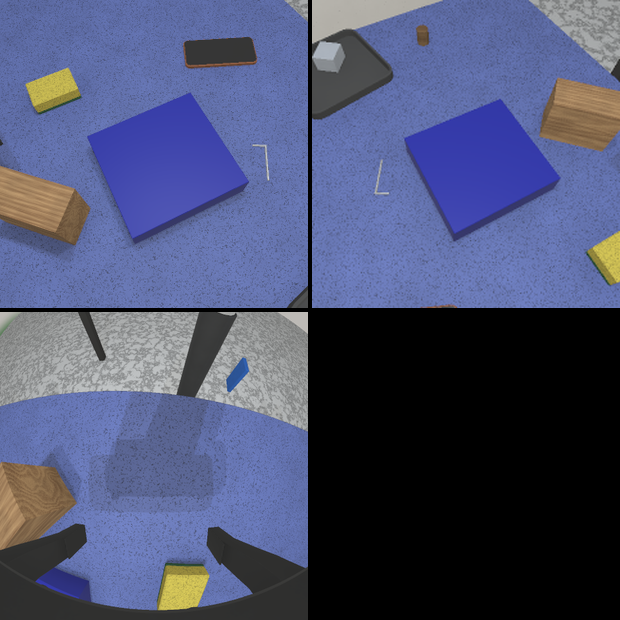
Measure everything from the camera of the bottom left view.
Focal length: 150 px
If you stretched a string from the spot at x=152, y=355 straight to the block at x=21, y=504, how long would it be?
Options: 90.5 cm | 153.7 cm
153.7 cm
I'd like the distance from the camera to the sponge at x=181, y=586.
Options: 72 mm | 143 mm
143 mm
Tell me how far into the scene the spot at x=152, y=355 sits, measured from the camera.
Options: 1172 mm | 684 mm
1172 mm
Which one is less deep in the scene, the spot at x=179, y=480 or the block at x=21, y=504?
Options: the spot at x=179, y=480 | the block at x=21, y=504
the block at x=21, y=504
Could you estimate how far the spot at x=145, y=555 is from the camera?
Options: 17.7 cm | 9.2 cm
17.7 cm
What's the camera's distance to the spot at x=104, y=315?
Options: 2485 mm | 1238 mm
1238 mm
